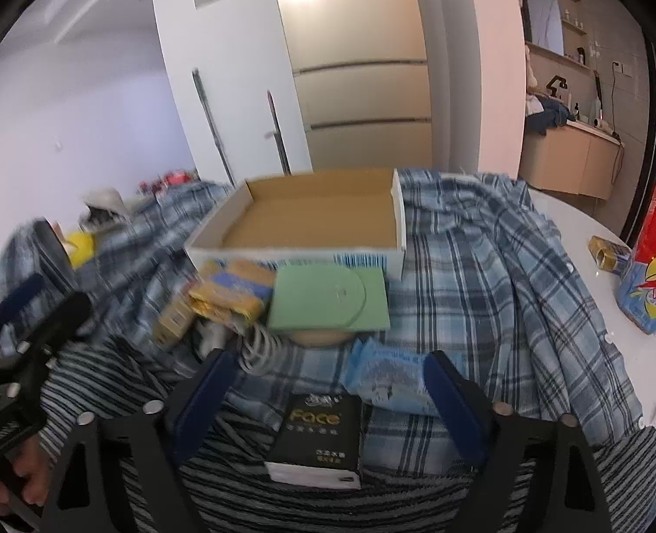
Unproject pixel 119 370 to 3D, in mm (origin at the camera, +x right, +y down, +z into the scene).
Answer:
(-182, 88, 168)

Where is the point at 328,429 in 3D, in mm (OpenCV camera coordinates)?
(1, 87, 124)

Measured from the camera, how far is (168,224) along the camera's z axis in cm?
39.6

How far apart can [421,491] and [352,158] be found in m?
1.127

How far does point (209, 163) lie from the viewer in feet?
5.417

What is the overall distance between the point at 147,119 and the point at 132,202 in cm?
291.5

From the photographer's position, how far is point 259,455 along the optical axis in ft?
0.425

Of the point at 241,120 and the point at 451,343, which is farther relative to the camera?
the point at 241,120

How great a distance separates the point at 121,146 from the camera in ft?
6.717

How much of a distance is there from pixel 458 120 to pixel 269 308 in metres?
1.480

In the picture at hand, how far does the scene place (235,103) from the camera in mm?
1366

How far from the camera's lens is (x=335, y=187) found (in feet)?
1.288

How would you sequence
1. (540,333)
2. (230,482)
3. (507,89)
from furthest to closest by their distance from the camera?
(507,89) > (540,333) > (230,482)

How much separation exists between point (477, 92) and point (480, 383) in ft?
4.105

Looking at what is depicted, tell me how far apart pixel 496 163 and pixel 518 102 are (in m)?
0.337

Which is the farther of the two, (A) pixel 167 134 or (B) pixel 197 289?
(A) pixel 167 134

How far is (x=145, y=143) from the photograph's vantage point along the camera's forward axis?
2.351m

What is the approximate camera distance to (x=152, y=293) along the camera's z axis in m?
0.265

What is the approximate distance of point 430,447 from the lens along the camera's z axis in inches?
5.30

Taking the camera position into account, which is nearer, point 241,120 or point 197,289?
point 197,289

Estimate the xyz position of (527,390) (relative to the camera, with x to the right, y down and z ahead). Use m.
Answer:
(0.152, 0.091, 0.145)

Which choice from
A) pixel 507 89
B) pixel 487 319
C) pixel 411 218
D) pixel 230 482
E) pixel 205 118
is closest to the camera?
pixel 230 482

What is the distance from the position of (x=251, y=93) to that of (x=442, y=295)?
162.4 cm
